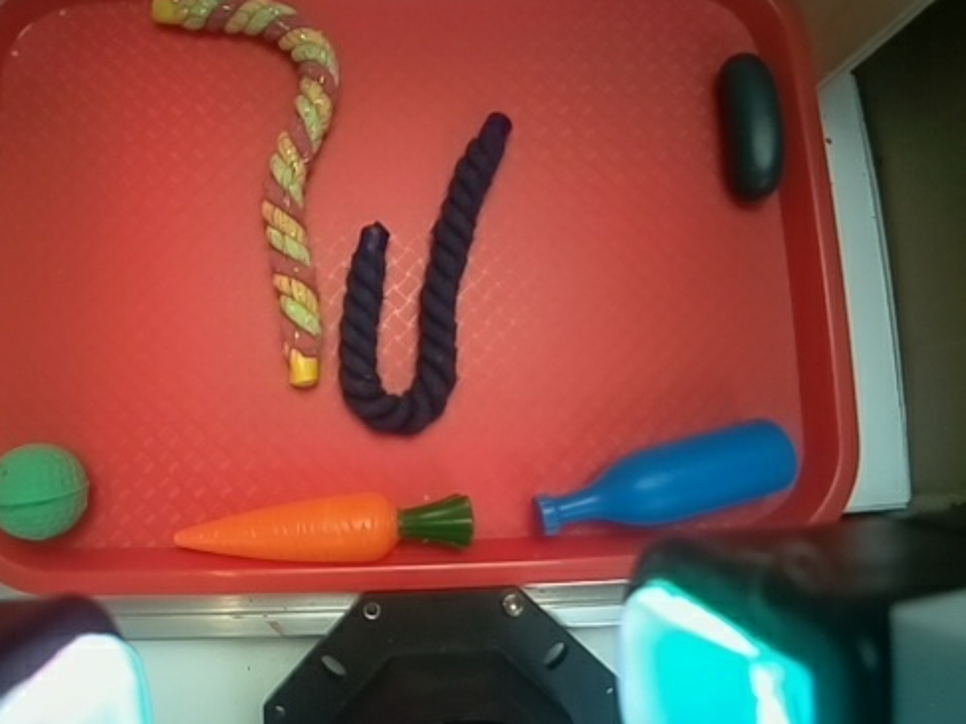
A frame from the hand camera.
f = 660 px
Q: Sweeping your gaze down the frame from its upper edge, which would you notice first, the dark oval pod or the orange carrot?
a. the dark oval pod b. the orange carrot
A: a
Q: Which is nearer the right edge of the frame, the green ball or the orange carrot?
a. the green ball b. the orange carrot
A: b
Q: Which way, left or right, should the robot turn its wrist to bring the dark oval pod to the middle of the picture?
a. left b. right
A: b
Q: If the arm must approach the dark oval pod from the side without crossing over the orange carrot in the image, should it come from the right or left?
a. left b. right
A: b
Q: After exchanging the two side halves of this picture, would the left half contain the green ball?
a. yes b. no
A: b
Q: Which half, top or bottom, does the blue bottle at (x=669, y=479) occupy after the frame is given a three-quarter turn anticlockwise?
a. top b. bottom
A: b
